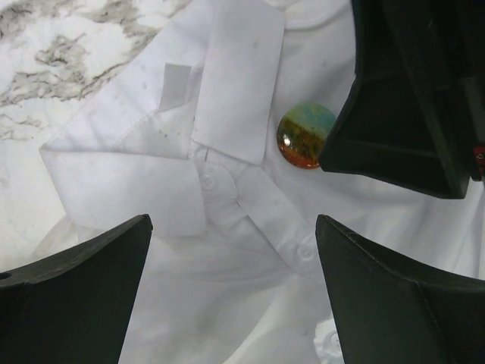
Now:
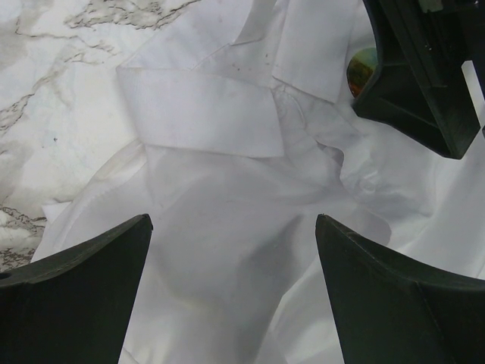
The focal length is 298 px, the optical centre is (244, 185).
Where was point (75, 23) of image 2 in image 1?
[1, 102]
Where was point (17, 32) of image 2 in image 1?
out of view
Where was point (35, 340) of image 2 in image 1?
on the gripper
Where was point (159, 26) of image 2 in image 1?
[84, 95]
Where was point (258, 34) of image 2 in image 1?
[182, 98]
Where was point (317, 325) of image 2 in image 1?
out of view
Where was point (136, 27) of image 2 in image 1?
[60, 99]
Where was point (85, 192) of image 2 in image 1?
hidden
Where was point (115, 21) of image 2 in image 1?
[40, 95]
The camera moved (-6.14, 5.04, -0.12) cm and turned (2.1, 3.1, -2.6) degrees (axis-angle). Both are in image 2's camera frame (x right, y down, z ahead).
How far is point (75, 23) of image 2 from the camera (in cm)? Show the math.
Match in image 1: (1, 102)
Lens distortion: small
With the camera's turn undone = (1, 102) rotated by (-2.1, -3.1, 2.6) degrees = (-20, 98)
Parallax in x = -20 - 75 = -95 px
Pixels from centre = -20 - 244 = -264 px
Depth = (focal length * move right - pixels from centre * move ahead) / parallax = (298 * (-6.14) - (-264) * (-0.12)) / (-95) = (-1829.72 - 31.68) / (-95) = -1861.4 / (-95) = 19.6 cm
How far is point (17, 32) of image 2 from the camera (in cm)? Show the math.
Match in image 1: out of view, so can't triangulate
Depth by eye: about 19.2 cm
